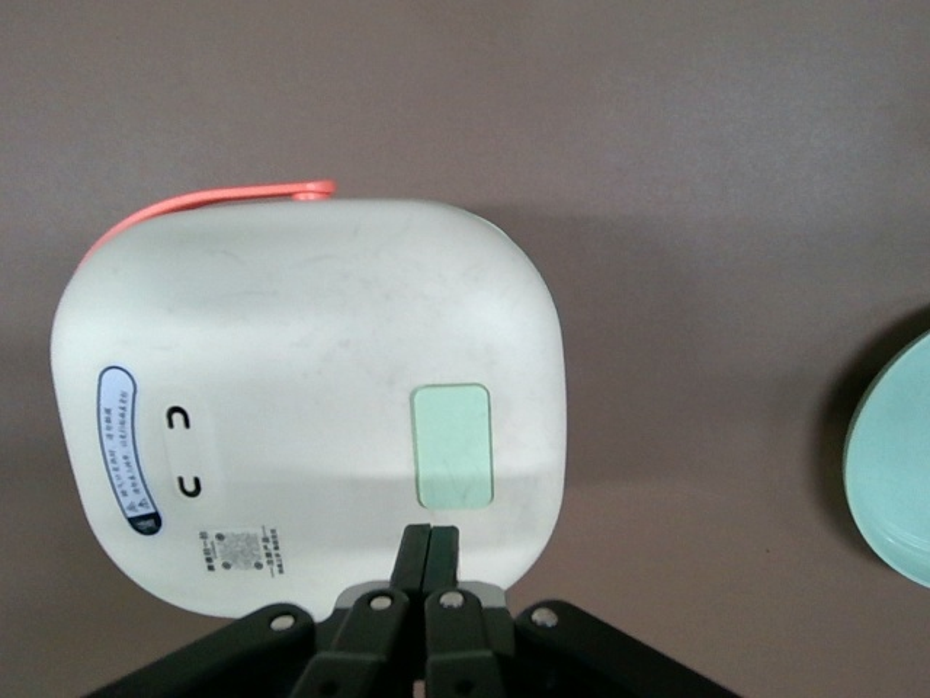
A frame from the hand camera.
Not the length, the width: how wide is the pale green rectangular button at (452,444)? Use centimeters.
2.6cm.
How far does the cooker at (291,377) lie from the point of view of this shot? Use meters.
0.183m.
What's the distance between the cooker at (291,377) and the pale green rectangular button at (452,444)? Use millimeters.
57mm.
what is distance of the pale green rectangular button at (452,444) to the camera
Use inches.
7.4in.
